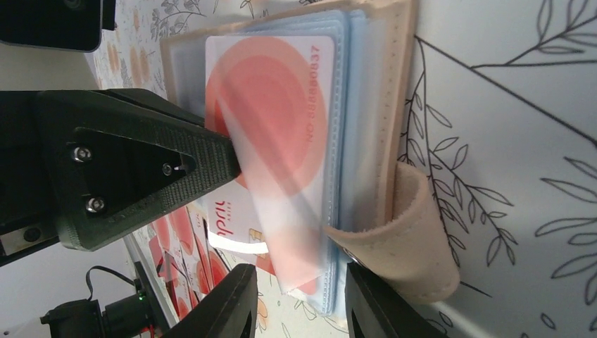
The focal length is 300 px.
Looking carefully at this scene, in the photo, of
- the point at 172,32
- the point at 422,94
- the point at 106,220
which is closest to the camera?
the point at 422,94

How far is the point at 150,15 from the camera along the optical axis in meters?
0.227

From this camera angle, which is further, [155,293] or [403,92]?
[155,293]

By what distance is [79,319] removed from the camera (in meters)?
0.426

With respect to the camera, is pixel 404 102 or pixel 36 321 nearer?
pixel 404 102

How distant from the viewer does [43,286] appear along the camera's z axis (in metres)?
0.667

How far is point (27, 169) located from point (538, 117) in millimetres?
162

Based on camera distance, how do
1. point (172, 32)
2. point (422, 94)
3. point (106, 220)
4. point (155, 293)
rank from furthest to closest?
point (155, 293), point (172, 32), point (106, 220), point (422, 94)

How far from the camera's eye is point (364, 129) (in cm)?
8.0

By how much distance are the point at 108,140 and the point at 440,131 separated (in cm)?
12.5

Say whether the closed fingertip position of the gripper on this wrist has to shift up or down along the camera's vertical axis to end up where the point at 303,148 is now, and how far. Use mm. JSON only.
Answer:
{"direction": "up", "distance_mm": 41}

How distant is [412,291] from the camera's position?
7.6 centimetres

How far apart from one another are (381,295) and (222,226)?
0.248 feet

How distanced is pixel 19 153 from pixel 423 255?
0.473 ft

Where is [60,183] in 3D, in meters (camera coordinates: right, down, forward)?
(-0.096, 0.005, 0.120)

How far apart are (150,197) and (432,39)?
110 millimetres

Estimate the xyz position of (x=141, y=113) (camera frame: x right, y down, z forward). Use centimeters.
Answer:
(-6.0, -2.2, 11.3)

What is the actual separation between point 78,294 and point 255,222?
83.4 centimetres

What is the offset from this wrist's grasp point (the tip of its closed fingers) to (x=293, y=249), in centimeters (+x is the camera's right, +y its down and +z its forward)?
(-0.4, -0.7, 0.8)

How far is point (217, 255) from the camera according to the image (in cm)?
20.7

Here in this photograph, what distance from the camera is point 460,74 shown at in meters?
0.063

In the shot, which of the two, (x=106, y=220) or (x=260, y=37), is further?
(x=106, y=220)

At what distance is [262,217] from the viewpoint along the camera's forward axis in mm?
108

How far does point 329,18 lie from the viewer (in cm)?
7.9

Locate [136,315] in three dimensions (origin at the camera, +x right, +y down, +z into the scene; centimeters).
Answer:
(-25.6, 22.5, 47.0)

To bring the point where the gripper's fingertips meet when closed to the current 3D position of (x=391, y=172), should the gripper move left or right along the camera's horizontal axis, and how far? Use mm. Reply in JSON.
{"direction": "right", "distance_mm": 21}

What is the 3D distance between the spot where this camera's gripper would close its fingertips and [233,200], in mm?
43
